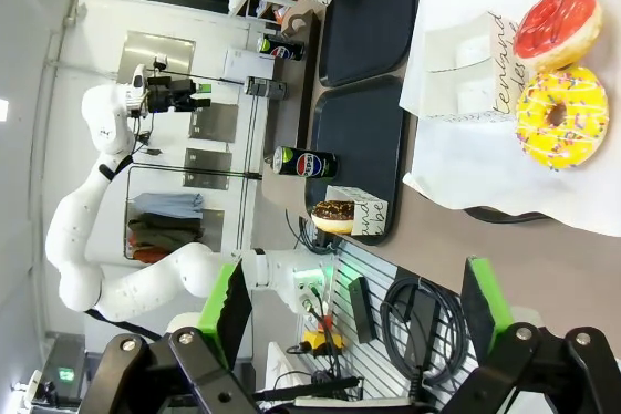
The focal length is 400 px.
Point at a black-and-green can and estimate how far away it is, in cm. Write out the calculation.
Location: (293, 162)
Opposite edges: (272, 159), (336, 166)
Span in pixels = sqrt((336 - 272)^2 + (166 - 159)^2) = 64 px
Actual span: about 11.8 cm
Depth = focal length * actual span / span in pixels = 400 * 11.8 / 64 = 73.8 cm
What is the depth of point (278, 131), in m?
1.08
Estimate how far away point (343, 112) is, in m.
0.75
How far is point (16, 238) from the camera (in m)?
2.78
